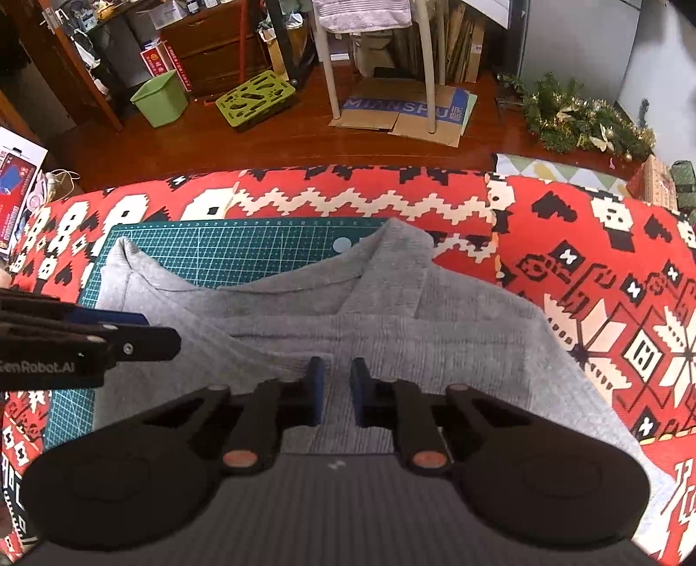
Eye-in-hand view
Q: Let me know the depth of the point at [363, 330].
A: about 18.2 centimetres
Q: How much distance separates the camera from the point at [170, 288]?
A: about 22.1 centimetres
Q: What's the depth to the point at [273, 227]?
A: about 24.8 centimetres
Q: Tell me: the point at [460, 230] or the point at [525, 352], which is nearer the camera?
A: the point at [525, 352]
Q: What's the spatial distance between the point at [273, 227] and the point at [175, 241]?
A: about 9.6 centimetres
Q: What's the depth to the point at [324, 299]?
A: about 19.9 centimetres
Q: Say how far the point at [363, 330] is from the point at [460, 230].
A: about 10.6 centimetres
